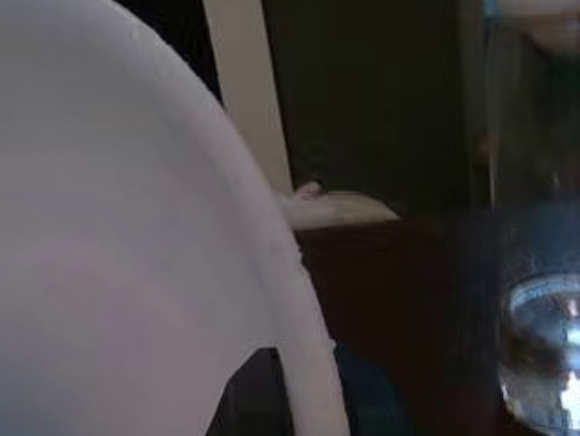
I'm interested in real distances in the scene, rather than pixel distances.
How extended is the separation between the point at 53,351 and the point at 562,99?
0.227m

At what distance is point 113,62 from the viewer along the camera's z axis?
0.294 ft

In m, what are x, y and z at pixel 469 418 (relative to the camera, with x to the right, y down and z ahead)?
(0.088, 0.100, 0.371)

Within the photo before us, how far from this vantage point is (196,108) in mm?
80

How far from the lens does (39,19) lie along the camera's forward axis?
3.80 inches

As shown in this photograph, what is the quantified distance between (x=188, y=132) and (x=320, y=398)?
0.031 meters

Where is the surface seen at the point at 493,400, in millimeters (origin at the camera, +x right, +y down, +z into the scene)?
(103, 93, 382)

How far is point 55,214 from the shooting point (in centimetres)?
12.6

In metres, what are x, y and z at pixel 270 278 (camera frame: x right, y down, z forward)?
(-0.002, 0.006, 0.077)

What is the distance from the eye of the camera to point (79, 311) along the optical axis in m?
0.126

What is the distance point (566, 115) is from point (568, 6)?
3.9 centimetres

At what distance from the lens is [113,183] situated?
117 mm

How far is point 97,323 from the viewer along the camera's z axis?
0.410 ft

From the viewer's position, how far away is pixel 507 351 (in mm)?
357

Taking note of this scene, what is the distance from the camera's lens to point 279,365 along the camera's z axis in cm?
8.4

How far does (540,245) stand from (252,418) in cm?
26.7

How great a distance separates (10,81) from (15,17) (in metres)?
0.016
